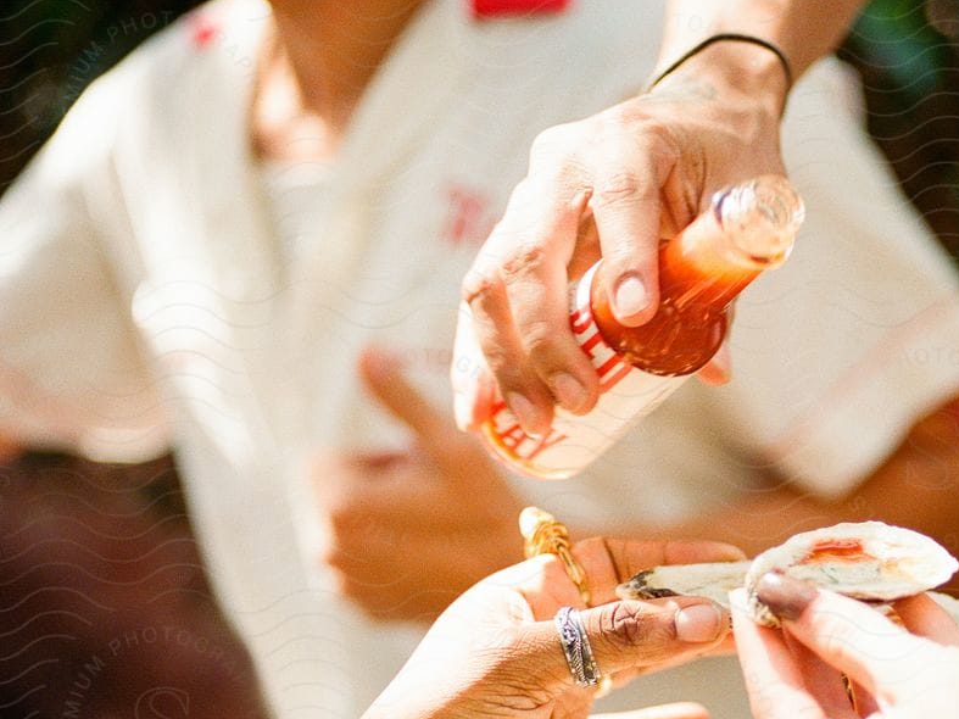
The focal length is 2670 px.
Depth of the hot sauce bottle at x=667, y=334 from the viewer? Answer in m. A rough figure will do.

~1.20 metres.

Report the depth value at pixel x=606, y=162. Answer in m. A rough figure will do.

~1.23 metres.

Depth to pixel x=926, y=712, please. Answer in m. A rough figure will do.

~1.08 metres.

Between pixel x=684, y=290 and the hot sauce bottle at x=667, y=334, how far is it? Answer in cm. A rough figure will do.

~2 centimetres.

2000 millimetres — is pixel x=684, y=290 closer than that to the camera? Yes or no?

Yes.

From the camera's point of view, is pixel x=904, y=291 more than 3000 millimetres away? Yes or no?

No.

